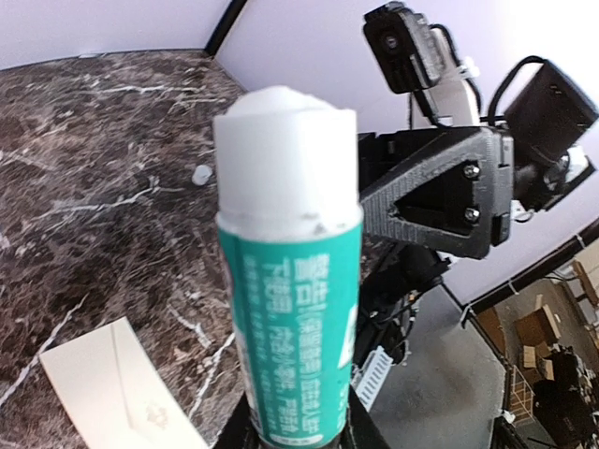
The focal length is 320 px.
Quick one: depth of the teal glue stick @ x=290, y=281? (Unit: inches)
I'd estimate 1.8 inches.
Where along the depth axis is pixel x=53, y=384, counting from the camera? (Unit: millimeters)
Roughly 228 millimeters.
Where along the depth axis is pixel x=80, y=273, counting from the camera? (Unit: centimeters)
31.2 centimeters.
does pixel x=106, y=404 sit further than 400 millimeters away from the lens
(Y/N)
N.
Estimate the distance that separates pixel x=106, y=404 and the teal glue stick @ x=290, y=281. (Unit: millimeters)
Best guess: 323 millimeters.
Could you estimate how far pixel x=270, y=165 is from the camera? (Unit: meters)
0.041 meters or so.
